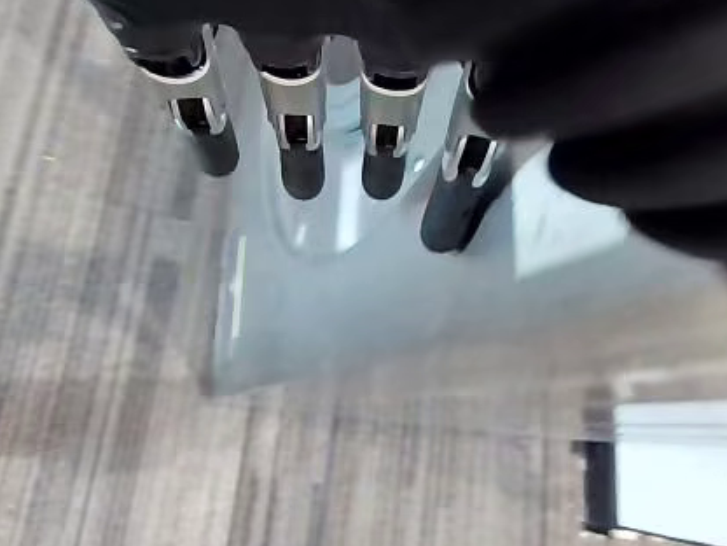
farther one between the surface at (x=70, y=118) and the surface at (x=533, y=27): the surface at (x=70, y=118)
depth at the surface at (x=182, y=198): 62.7 cm
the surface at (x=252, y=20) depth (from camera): 8.0 cm
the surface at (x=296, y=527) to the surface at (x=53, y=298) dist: 35.0 cm
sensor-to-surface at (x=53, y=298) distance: 56.5 cm
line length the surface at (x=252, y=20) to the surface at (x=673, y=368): 12.7 cm
